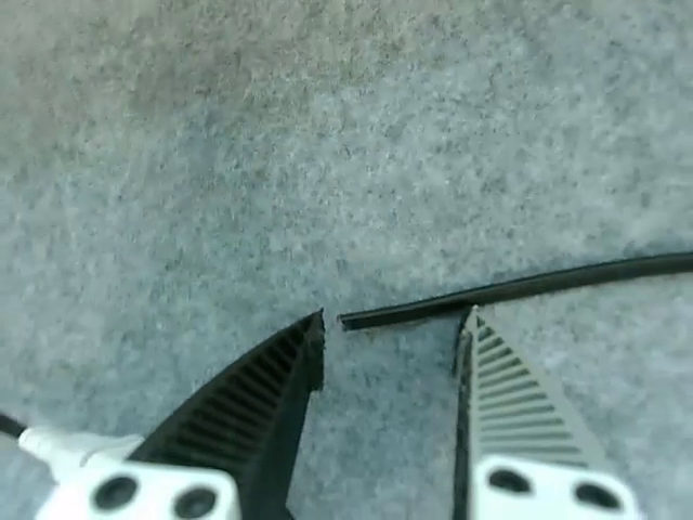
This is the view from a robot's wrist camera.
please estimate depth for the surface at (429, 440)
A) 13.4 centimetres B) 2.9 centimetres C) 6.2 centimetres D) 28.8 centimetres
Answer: A
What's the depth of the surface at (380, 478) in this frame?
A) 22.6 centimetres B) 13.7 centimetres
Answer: B
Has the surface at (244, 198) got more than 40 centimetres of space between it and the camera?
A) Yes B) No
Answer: B
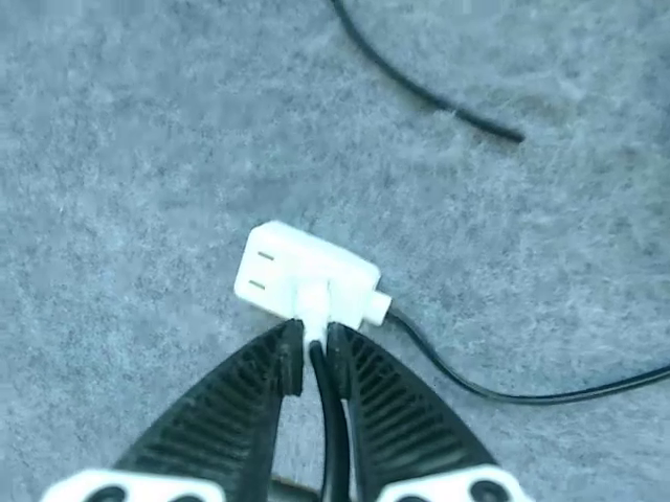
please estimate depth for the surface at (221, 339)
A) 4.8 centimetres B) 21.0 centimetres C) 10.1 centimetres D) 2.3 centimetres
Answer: B
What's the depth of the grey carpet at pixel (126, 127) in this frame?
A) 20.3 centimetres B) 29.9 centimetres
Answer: A
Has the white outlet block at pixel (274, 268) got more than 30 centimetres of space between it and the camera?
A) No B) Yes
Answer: A
